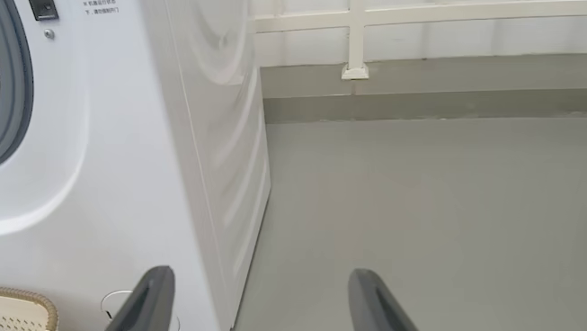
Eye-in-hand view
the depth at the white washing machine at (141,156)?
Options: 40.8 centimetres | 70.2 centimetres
40.8 centimetres
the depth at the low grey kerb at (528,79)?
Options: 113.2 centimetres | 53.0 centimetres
113.2 centimetres
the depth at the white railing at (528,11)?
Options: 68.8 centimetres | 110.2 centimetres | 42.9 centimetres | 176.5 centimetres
110.2 centimetres
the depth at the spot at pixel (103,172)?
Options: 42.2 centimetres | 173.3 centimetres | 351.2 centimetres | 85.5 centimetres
42.2 centimetres
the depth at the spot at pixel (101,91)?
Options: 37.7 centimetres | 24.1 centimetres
37.7 centimetres
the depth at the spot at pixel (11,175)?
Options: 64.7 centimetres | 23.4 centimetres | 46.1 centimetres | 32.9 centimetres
46.1 centimetres
